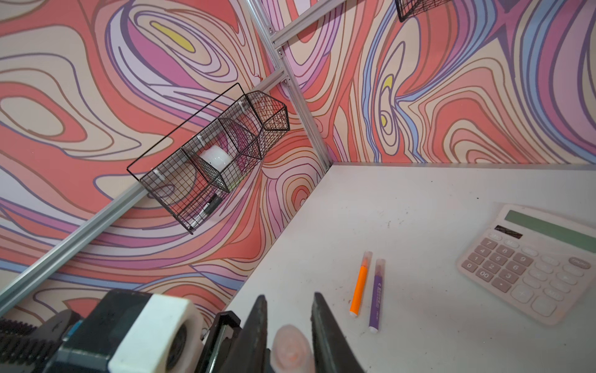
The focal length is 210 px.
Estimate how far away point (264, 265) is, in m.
0.636
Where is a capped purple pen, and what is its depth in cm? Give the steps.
Position in the image: (376, 294)
Edges: (373, 331), (381, 259)
Span in pixels = √((381 − 373)² + (331 − 259)²) = 72 px
True span ≈ 13.5 cm
Distance = focal length × true span ÷ span in pixels = 210 × 13.5 ÷ 72 = 39.4 cm
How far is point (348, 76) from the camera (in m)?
0.612
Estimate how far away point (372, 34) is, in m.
0.508
